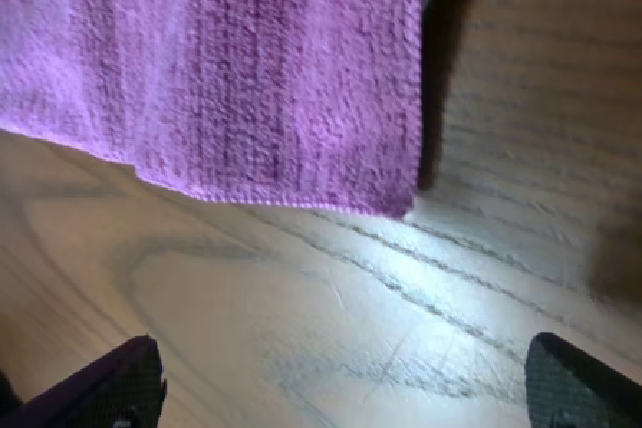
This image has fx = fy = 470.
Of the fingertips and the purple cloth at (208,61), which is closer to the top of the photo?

the purple cloth at (208,61)

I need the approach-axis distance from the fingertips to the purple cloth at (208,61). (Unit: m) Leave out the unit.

0.061

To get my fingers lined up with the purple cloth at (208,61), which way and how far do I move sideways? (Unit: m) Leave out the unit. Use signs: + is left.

0.036

